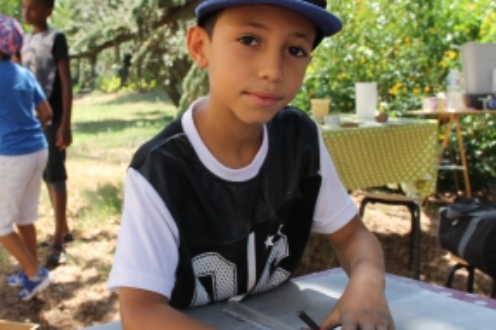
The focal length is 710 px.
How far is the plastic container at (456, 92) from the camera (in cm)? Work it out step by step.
Opposite edges: (454, 68), (455, 110)
Physical size ≈ 38.7 cm
Size in the image = √((455 - 454)² + (110 - 68)²) = 42 px
Distance = focal length × physical size / size in the image = 710 × 38.7 / 42 = 654.2 cm
